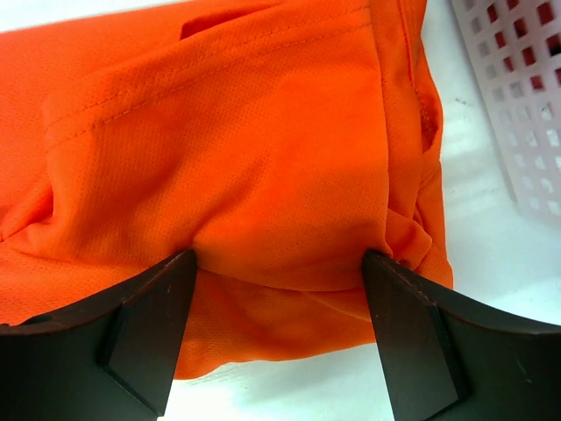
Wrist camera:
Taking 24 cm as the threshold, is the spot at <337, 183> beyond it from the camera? no
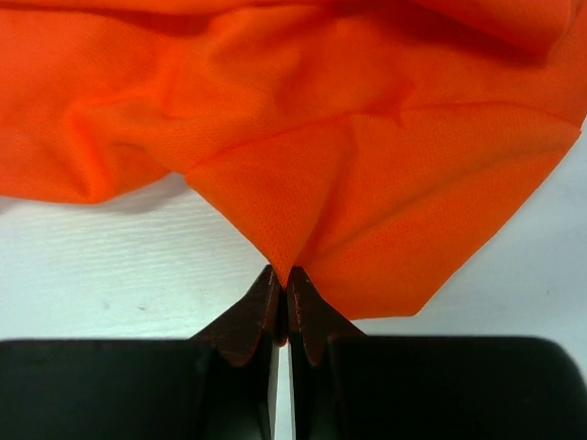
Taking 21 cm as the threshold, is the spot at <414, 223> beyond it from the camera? no
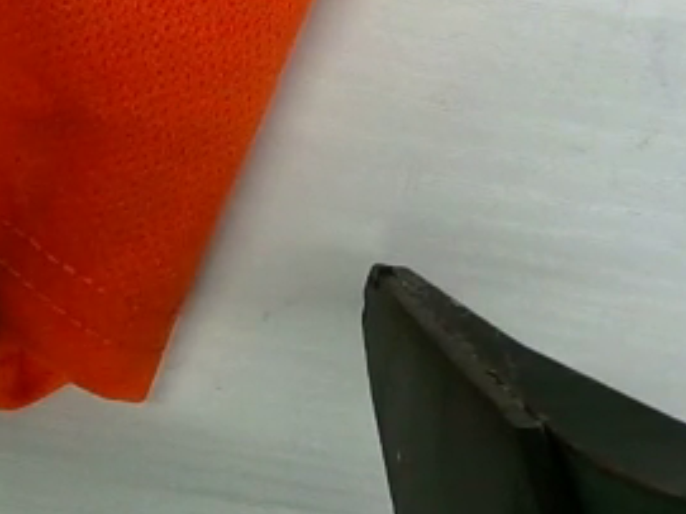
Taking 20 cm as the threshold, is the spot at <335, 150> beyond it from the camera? no
